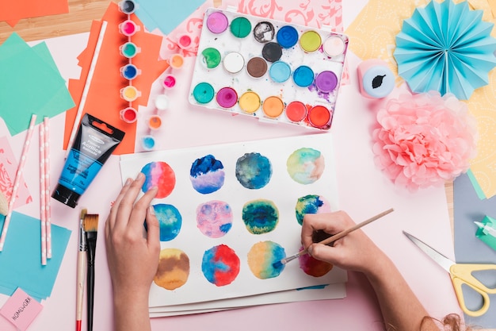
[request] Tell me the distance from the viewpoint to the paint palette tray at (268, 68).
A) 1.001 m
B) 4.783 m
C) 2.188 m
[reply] A
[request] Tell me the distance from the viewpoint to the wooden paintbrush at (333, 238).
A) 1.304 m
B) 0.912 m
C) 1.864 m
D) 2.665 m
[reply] B
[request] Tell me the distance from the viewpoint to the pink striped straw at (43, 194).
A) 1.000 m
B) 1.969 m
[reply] A
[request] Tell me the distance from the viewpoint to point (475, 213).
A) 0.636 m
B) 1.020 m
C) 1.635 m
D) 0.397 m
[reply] B
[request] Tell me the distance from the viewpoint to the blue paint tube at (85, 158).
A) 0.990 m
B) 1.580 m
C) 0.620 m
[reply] A
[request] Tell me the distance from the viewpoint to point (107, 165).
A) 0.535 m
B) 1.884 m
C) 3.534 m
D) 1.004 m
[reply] D
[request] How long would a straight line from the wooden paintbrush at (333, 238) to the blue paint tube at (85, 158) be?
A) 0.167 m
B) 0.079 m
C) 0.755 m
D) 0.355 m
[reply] D
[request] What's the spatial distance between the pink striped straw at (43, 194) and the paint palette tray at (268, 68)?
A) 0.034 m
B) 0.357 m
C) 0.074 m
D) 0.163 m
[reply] B
